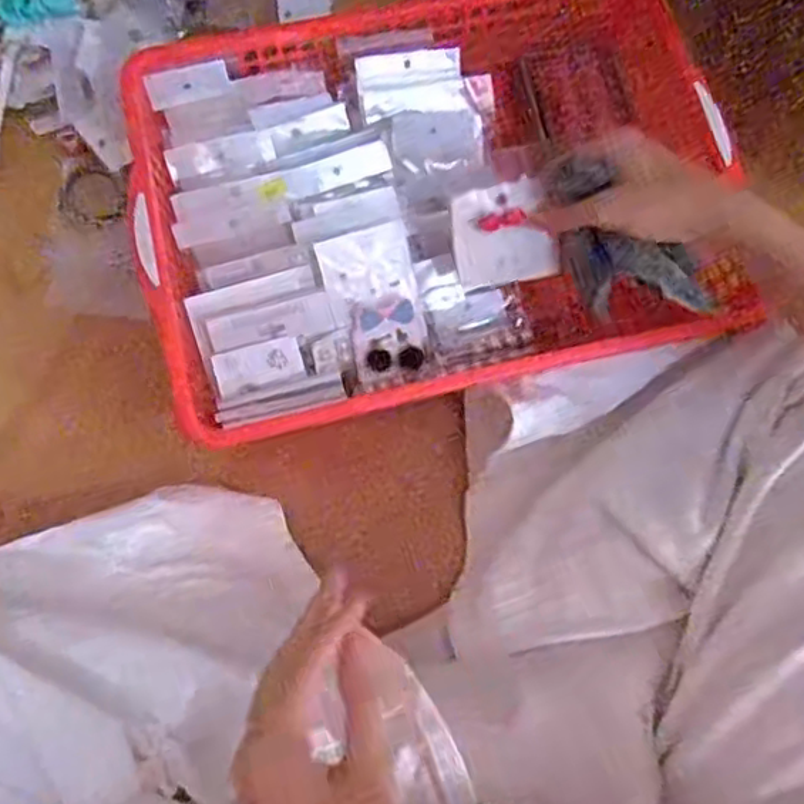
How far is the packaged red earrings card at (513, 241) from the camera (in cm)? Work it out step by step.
Endpoints: (490, 185), (514, 283)
Physical size: about 6.7 cm
Apparent size = sqrt((514 - 490)^2 + (283 - 185)^2) = 101 px
Focal length: about 810 px
Depth = focal length * physical size / apparent size = 810 * 6.7 / 101 = 53.7 cm
